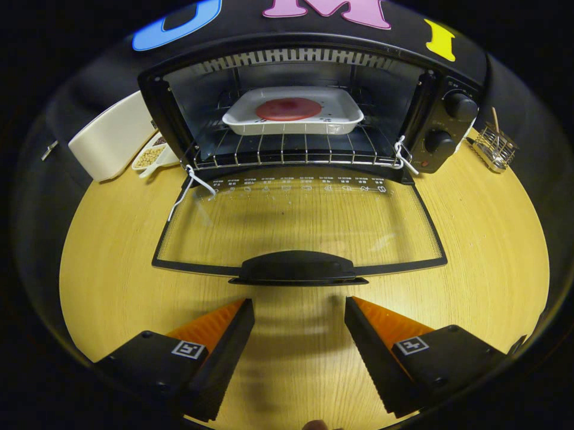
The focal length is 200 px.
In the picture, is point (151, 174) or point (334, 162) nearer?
point (334, 162)

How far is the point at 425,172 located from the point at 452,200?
6.4 centimetres

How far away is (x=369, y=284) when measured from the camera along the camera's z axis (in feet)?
0.555

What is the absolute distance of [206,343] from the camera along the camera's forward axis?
0.076 m

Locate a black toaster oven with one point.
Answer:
(444, 128)

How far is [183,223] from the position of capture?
22.4 cm

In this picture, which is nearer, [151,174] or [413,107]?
[413,107]

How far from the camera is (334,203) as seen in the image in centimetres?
21.5

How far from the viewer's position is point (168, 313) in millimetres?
166

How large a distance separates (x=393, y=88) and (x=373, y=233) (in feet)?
0.706

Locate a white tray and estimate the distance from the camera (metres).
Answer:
(342, 116), 0.194 metres

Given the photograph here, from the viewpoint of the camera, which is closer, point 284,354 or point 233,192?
point 284,354

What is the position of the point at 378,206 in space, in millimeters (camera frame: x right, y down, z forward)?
(105, -12, 209)

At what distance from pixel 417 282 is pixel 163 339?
0.225 meters

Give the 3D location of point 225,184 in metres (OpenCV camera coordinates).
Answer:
(-0.080, -0.046, 0.243)

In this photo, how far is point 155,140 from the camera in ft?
1.057

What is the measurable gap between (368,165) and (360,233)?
0.088m

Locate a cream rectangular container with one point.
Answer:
[112,140]

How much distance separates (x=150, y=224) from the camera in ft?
0.752

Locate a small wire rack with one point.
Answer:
(495, 146)

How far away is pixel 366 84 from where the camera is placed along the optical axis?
247 mm
